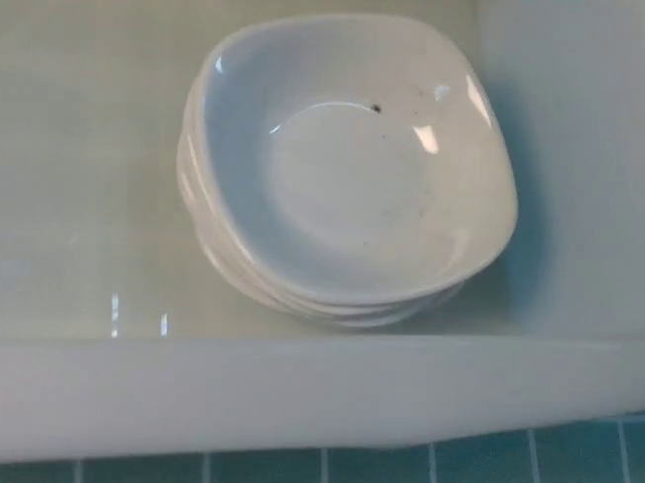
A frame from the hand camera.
Question: Let me know the depth of the surface at (205, 333).
Answer: 38.2 cm

Question: how far away is the surface at (77, 432) from the surface at (73, 153)
Answer: 19.3 cm

Question: Taking the surface at (547, 380) as the reference, how far behind it is the surface at (418, 36) in depth?
Answer: 12.3 cm

Question: So how far away from us is the surface at (77, 432) in this picture?
Answer: 22.8 cm

Question: Is the surface at (73, 153) out past 20 cm from the camera? Write 1 for yes and 0 for no.
Answer: 1

Question: Depth to the surface at (557, 171), please.
Answer: 38.4 cm

Question: Distance from the surface at (557, 171) to the surface at (157, 175)?
Answer: 17.6 cm

Question: How far away from the viewer does the surface at (157, 175) sit?
Answer: 40.0 cm

